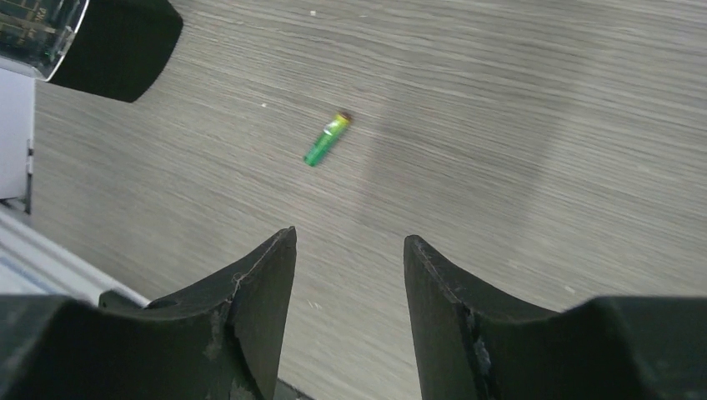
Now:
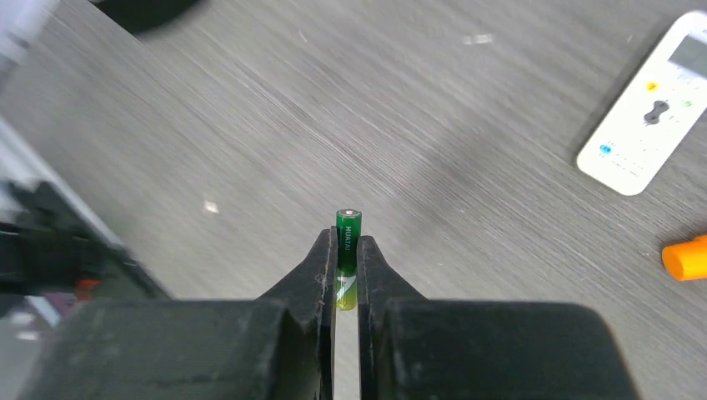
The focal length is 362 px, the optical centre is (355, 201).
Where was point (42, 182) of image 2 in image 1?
[107, 292]
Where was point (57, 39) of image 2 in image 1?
[57, 137]
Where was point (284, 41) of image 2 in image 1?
[292, 29]
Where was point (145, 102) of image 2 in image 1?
[167, 171]
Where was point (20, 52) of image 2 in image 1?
[30, 162]
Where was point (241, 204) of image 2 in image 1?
[319, 255]
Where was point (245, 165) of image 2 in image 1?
[306, 206]
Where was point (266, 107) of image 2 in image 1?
[303, 124]
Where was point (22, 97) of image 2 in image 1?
[54, 210]
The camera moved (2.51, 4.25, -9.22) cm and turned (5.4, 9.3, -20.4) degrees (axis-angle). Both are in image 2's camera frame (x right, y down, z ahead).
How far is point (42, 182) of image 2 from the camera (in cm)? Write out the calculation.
In image 1: (107, 292)
Lens distortion: small
Corrected for the turn = (107, 292) rotated by (-5.4, -9.3, 20.4) degrees = (-23, 224)
Shift in x = -23 - 42 = -65 px
Pixels from centre = -23 - 355 = -378 px
Depth = (focal length · move right - pixels from centre · move ahead) / shift = (362 · 2.51 - (-378) · (-9.22)) / (-65) = (908.62 - 3485.16) / (-65) = -2576.54 / (-65) = 39.6 cm
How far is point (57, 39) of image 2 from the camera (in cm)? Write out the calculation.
In image 1: (57, 137)
Lens distortion: small
Corrected for the turn = (57, 137) rotated by (-5.4, -9.3, 20.4) degrees = (-2, 41)
Shift in x = -2 - 57 = -59 px
Pixels from centre = -2 - 355 = -357 px
Depth = (focal length · move right - pixels from centre · move ahead) / shift = (362 · 2.51 - (-357) · (-9.22)) / (-59) = (908.62 - 3291.54) / (-59) = -2382.92 / (-59) = 40.4 cm
